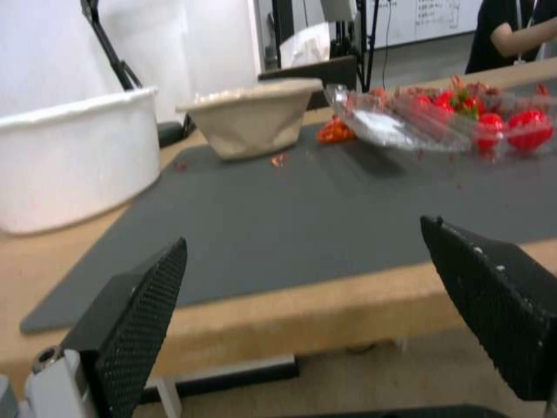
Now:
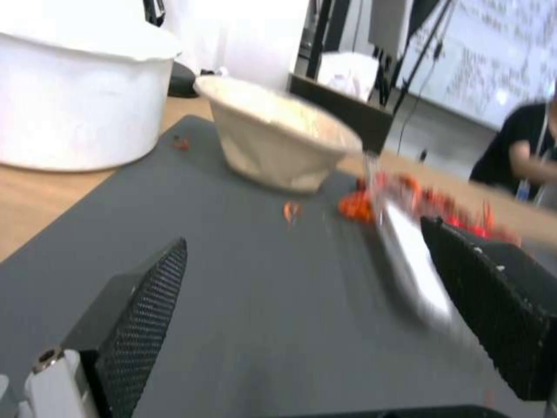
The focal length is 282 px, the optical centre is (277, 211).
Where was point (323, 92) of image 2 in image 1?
[287, 71]
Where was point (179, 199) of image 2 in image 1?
[187, 192]
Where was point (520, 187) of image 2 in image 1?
[515, 62]
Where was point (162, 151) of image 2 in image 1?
[167, 177]
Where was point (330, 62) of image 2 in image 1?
[287, 48]
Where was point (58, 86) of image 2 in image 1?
[77, 145]
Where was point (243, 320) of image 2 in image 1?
[250, 226]
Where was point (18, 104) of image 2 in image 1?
[54, 173]
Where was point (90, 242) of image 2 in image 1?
[128, 237]
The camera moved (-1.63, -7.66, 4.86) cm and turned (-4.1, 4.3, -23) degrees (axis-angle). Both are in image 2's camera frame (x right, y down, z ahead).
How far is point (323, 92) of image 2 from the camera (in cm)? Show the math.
In image 1: (287, 71)
Lens distortion: small, but non-square pixels can throw off triangulation
Depth ≈ 56.7 cm
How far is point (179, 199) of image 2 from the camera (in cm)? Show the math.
In image 1: (187, 192)
Lens distortion: small
With the camera's turn undone = (187, 192) rotated by (4.1, -4.3, 23) degrees = (182, 132)
Disparity in y = 132 - 199 = -67 px
Pixels from centre = 132 - 211 = -79 px
Depth = (focal length * move down - pixels from centre * move ahead) / disparity = (282 * (-7.66) - (-79) * 4.86) / (-67) = (-2160.12 - (-383.94)) / (-67) = -1776.18 / (-67) = 26.5 cm
